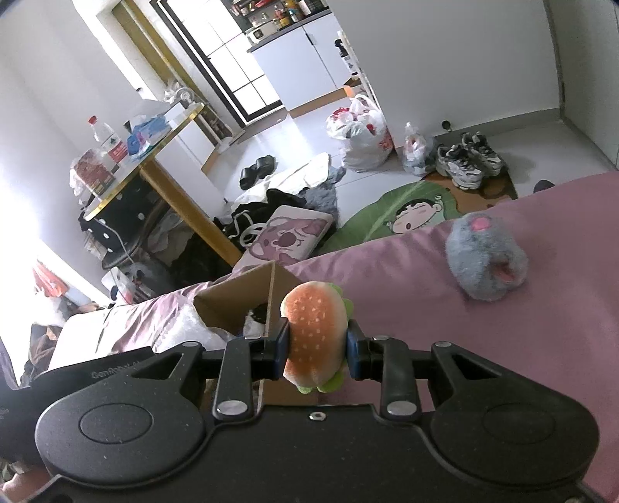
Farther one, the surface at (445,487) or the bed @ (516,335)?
The bed @ (516,335).

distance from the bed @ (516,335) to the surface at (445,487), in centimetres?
About 26.3 centimeters.

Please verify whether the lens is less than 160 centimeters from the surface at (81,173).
Yes.

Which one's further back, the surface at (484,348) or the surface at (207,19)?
The surface at (207,19).

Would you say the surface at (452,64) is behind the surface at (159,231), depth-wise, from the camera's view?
No.

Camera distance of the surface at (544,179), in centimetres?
About 79.7 centimeters.

